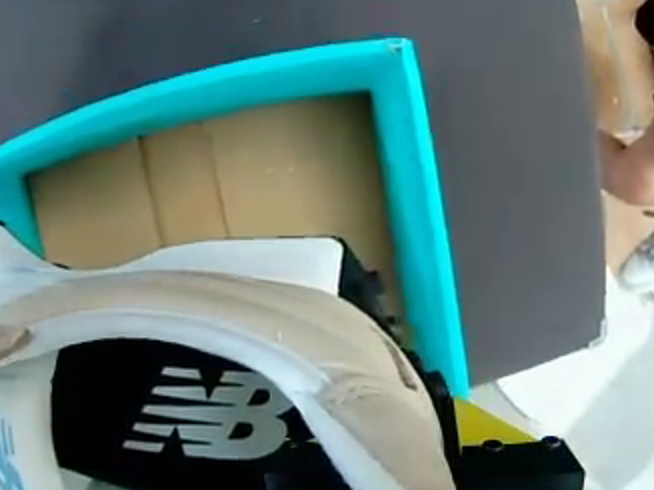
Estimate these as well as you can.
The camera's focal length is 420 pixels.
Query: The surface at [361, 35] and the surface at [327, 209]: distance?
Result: 6 in.
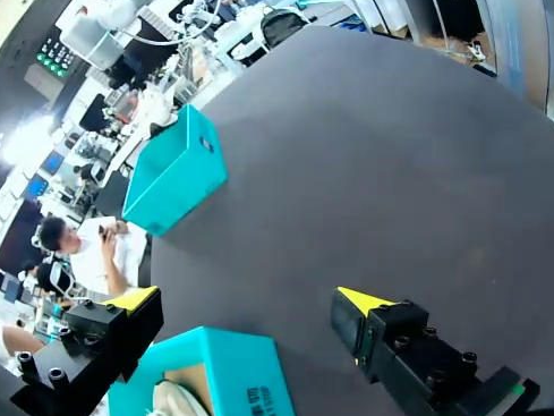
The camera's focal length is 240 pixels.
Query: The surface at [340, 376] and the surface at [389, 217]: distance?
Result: 9 in.
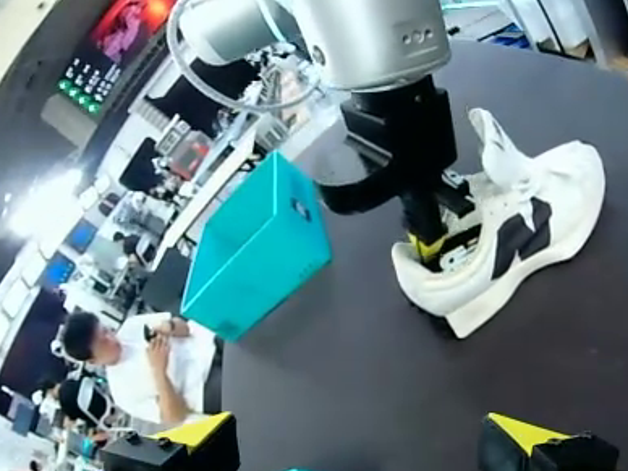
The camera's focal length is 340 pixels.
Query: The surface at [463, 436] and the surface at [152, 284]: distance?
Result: 82 in.
